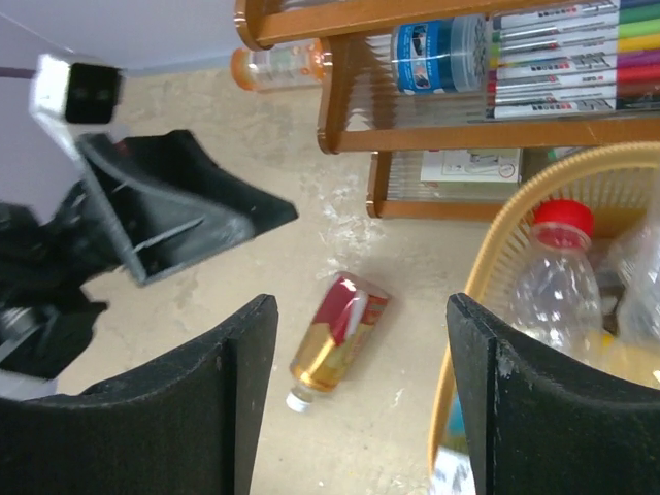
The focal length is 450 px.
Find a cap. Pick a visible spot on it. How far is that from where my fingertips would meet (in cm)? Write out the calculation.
Where the fingertips would meet: at (361, 301), depth ≈ 15.0 cm
Cap: at (565, 211), depth ≈ 24.5 cm
Forward = object depth - fingertip depth = 24.5 - 15.0 = 9.5 cm
Right of the fingertips ≈ 11.1 cm
Down from the fingertips ≈ -3.9 cm
Total distance = √(forward² + right² + down²) = √(9.5² + 11.1² + (-3.9)²) = 15.1 cm
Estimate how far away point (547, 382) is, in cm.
7.5
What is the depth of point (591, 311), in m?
0.215
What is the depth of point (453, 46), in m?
0.357
